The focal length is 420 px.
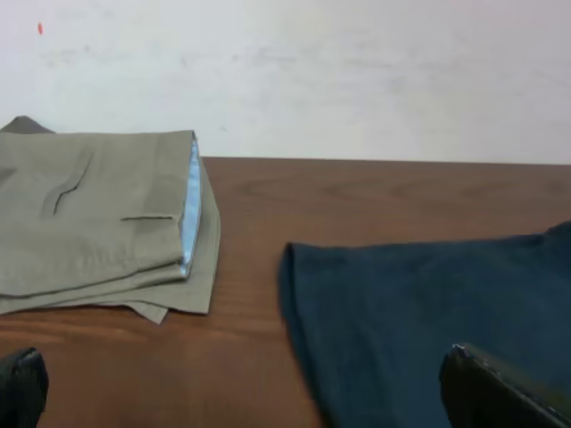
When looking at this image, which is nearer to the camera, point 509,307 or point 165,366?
point 165,366

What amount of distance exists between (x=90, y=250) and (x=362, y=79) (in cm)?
42.3

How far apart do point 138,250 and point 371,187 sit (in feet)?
1.132

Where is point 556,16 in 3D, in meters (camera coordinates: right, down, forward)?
(0.351, -0.258, 0.581)

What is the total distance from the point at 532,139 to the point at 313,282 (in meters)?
0.491

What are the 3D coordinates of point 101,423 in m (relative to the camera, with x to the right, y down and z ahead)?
(-0.113, 0.129, 0.244)

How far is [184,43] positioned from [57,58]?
0.524 ft

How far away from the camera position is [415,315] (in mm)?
346

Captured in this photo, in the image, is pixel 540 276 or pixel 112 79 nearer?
pixel 540 276

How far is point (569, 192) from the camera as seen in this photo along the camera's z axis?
624 mm

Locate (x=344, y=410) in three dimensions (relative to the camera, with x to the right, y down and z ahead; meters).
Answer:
(0.038, 0.127, 0.273)

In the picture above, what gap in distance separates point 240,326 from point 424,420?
143 mm

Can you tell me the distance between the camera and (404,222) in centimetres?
50.1

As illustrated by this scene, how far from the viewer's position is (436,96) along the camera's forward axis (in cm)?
60.9

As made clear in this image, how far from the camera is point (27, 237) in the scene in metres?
0.312

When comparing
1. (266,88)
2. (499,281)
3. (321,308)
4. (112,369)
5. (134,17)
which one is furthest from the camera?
(266,88)

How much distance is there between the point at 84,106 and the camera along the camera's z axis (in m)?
0.529

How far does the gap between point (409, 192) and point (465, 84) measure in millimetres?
180

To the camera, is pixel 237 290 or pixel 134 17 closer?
pixel 237 290

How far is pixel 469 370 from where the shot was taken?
88 mm

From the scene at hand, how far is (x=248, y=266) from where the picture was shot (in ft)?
1.301

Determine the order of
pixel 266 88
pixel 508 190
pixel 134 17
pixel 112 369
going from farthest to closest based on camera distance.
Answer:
pixel 508 190, pixel 266 88, pixel 134 17, pixel 112 369

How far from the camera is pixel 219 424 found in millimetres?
255
